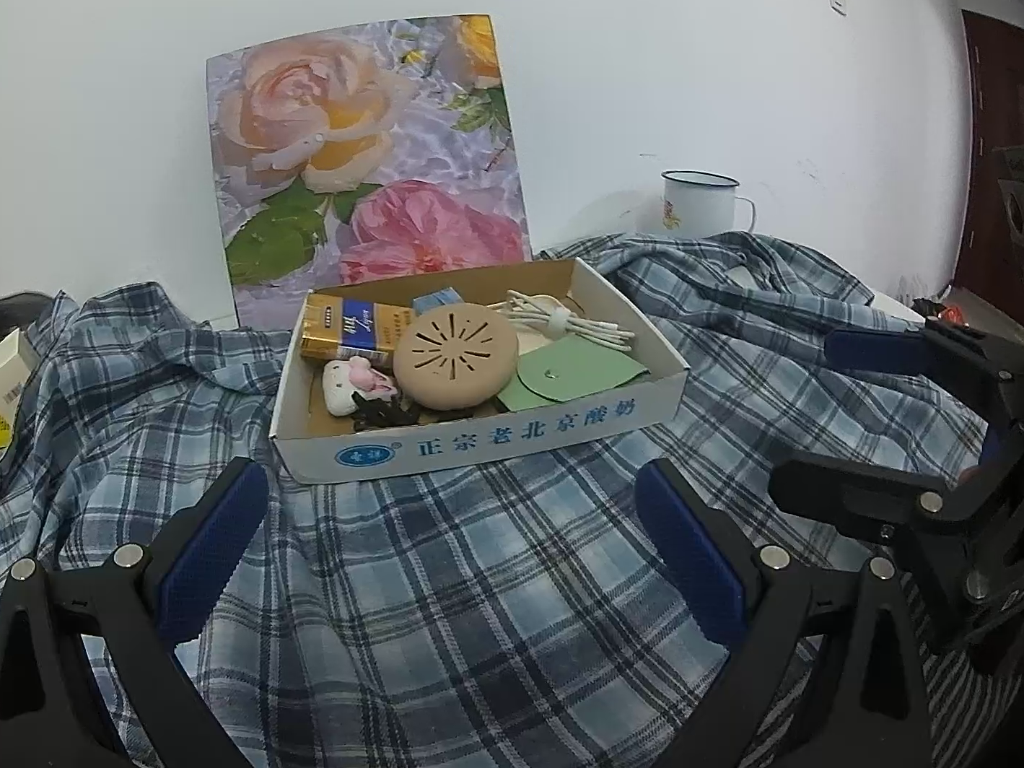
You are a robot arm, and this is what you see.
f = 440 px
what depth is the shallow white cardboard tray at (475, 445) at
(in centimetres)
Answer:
Close to 23.1 centimetres.
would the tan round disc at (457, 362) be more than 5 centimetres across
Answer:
yep
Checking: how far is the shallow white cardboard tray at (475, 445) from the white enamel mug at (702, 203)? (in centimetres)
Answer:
Roughly 42.5 centimetres.
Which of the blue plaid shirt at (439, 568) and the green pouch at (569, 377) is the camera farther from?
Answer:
Farther: the green pouch
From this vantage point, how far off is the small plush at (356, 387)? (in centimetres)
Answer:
It's 27.5 centimetres away.
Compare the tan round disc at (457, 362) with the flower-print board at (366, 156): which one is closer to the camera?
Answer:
The tan round disc is the nearer one.
